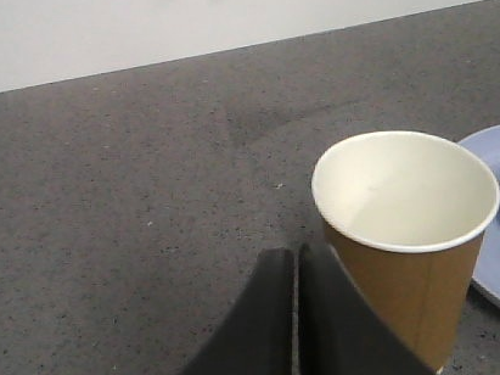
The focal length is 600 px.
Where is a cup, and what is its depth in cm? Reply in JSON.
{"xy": [406, 200], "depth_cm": 33.4}
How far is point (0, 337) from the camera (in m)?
0.38
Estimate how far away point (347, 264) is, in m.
0.28
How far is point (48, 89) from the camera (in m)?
0.63
